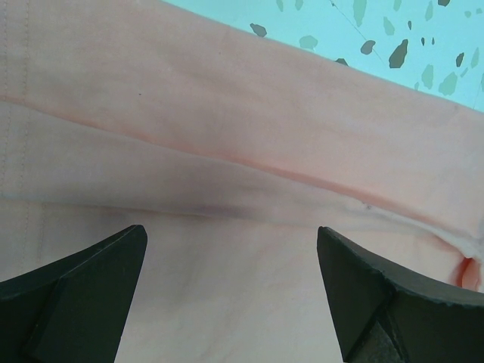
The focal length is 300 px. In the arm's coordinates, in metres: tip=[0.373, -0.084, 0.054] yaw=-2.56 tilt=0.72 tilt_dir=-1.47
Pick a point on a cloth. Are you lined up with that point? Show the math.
Cloth: at (197, 130)
Where the gripper would land if it went straight down: (206, 208)
Error right in the image ≈ -0.004 m
Error up in the image ≈ 0.050 m
Image right, in the arm's axes = (cos(yaw), sin(yaw)) = (cos(-2.56), sin(-2.56)) = (-0.836, -0.549)
Image up, in the arm's axes = (-sin(yaw), cos(yaw)) = (0.549, -0.836)
Move = error right · image right + error up · image up = -0.004 · (-0.836, -0.549) + 0.050 · (0.549, -0.836) = (0.031, -0.040) m
Goal = tip + move = (0.373, -0.084) + (0.031, -0.040) = (0.404, -0.124) m
Length of the move = √(0.031² + (-0.040)²) = 0.051 m
Lined up (within 0.02 m)? 0.051 ≥ 0.02, so no
